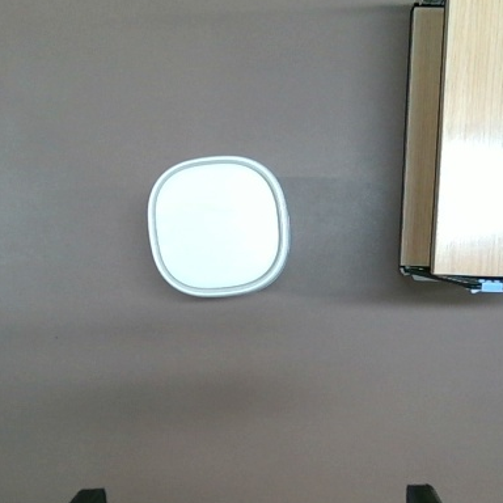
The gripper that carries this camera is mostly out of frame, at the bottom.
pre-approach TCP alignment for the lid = 6.4 cm to the left and 10.5 cm up.
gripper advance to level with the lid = 33.3 cm.
